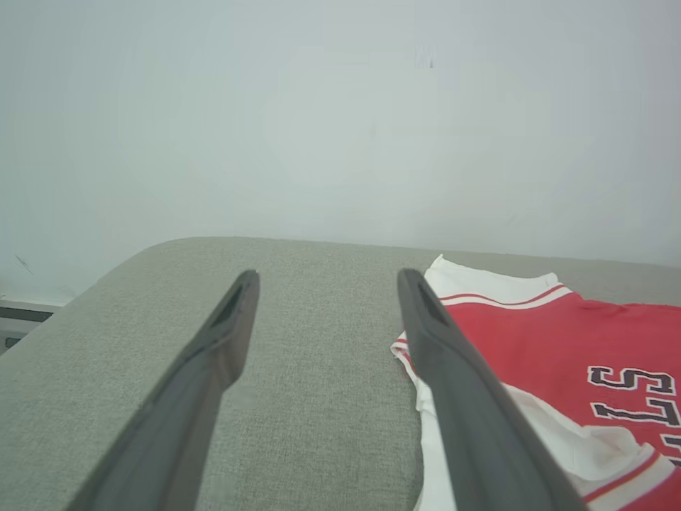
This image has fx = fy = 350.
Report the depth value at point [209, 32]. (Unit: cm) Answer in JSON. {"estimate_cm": 55.5}
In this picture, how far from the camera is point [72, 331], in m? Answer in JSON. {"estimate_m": 0.318}
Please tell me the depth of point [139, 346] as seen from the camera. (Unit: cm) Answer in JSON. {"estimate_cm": 29.4}
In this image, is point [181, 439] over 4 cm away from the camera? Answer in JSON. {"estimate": true}
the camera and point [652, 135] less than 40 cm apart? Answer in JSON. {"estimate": false}
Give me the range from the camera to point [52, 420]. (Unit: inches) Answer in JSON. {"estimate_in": 8.9}
